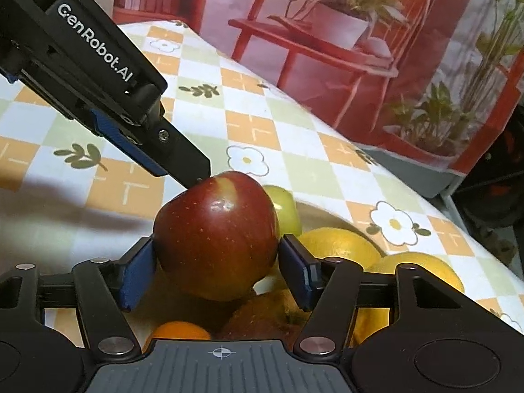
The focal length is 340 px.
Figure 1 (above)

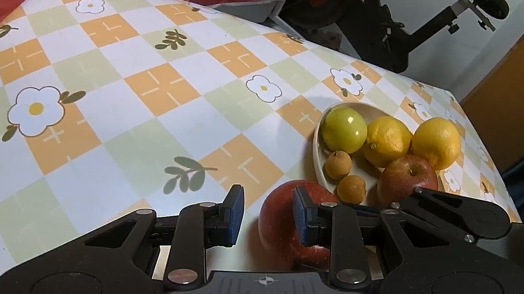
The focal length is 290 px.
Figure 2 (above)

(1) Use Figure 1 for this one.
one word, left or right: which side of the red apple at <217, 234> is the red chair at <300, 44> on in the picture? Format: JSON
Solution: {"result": "right"}
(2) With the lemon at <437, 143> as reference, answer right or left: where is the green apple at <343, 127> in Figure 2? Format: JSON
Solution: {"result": "left"}
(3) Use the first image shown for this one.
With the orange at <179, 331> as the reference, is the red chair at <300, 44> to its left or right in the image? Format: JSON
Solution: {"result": "right"}
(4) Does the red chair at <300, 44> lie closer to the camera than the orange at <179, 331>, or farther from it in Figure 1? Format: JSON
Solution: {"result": "farther"}
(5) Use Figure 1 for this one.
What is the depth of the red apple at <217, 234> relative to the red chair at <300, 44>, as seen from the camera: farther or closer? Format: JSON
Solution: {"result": "closer"}
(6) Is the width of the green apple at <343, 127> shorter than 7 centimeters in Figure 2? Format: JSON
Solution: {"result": true}
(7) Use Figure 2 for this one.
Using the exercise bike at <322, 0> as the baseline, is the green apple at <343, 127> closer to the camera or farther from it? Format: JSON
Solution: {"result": "closer"}
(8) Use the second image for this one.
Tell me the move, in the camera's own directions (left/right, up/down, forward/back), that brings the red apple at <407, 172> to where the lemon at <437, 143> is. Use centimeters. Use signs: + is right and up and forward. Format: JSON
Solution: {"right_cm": 4.1, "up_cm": 2.6, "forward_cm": 1.1}
